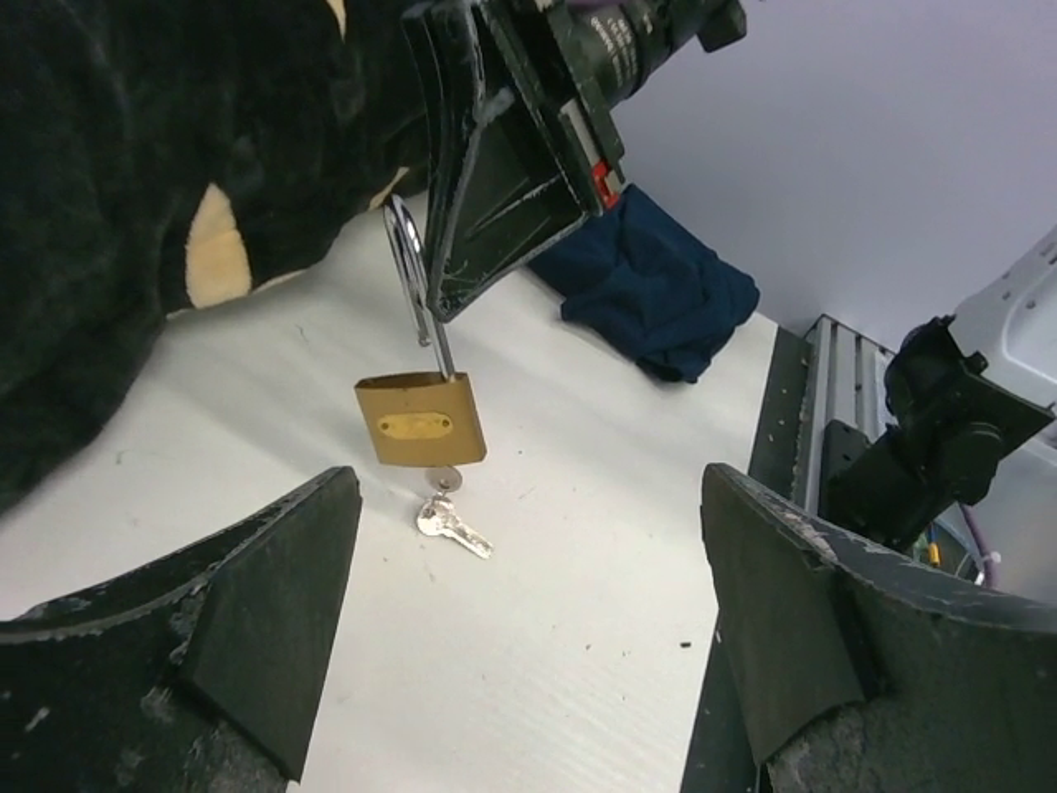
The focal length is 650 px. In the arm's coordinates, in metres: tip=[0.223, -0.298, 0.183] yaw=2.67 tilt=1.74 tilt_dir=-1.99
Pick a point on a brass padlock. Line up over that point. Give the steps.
Brass padlock: at (421, 415)
Where the gripper would land: (395, 760)
Offset right in the image ≈ -0.020 m (as if seen from straight overhead; perspective puts the point's pixel right of the landing spot)
Offset up in the image ≈ 0.122 m
Image right, in the arm's axes = (cos(yaw), sin(yaw)) = (cos(2.67), sin(2.67)) = (-0.891, 0.454)
Image up, in the arm's axes = (-sin(yaw), cos(yaw)) = (-0.454, -0.891)
Move = offset right × image right + offset up × image up = -0.020 × (-0.891, 0.454) + 0.122 × (-0.454, -0.891) = (-0.038, -0.118) m
Goal = tip + move = (0.223, -0.298) + (-0.038, -0.118) = (0.185, -0.416) m
Distance to move = √((-0.038)² + (-0.118)²) = 0.124 m
Lined up before moving (within 0.02 m)? 0.124 ≥ 0.02, so no
